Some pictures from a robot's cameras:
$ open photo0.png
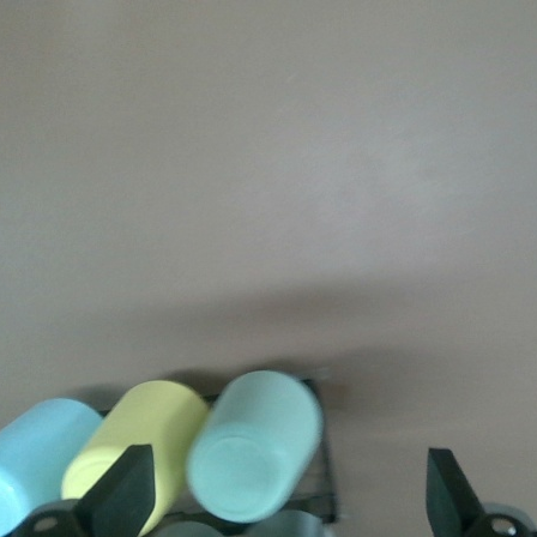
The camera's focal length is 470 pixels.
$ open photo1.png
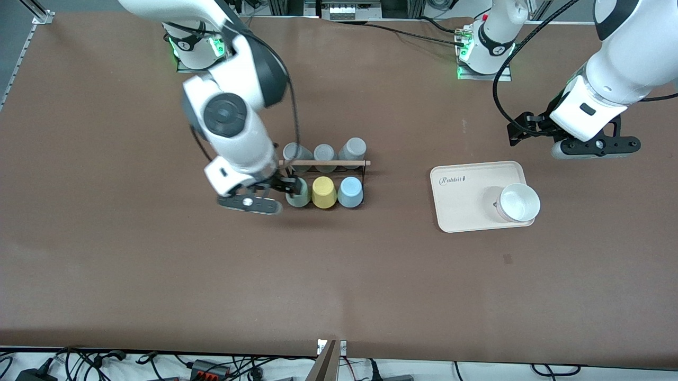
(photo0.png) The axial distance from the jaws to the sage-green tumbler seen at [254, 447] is 9.3 cm.
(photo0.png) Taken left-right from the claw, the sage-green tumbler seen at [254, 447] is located 2.8 cm left.
